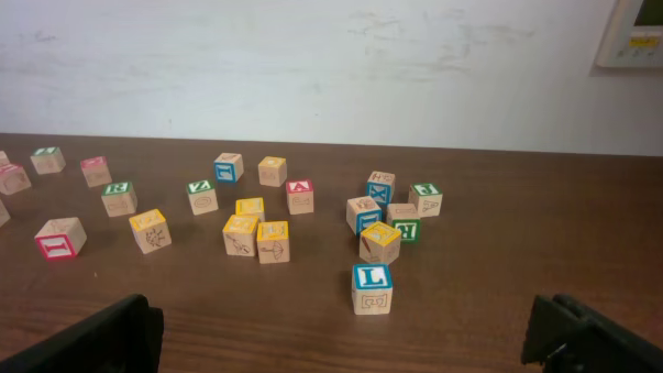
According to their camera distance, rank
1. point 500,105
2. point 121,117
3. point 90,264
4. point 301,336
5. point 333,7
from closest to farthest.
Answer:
1. point 301,336
2. point 90,264
3. point 333,7
4. point 500,105
5. point 121,117

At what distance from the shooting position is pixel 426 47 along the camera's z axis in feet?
1.776

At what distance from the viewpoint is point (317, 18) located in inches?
21.09

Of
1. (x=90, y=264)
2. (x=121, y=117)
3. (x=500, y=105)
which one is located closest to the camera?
(x=90, y=264)

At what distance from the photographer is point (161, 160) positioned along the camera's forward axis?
1.894ft

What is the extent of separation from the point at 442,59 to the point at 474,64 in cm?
4.9

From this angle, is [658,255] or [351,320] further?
[658,255]

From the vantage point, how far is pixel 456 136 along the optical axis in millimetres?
609

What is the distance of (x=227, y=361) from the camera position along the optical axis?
268mm

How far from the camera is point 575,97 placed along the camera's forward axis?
21.86 inches

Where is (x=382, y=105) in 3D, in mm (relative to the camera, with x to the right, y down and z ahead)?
(84, -135, 592)

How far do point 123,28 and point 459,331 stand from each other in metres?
0.641

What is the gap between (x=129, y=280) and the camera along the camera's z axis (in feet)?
1.120

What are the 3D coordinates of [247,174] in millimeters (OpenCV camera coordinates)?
(-126, -18, 536)

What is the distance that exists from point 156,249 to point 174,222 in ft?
0.164

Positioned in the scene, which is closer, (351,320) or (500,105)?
(351,320)

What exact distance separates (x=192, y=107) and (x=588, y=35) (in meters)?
0.628

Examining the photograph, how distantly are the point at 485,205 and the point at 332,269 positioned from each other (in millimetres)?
230

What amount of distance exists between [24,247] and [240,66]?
0.379m

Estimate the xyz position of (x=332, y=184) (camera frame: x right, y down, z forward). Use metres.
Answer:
(0.001, -0.003, 0.510)

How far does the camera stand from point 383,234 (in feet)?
1.157

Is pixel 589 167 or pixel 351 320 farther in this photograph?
pixel 589 167

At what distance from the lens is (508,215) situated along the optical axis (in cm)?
44.3
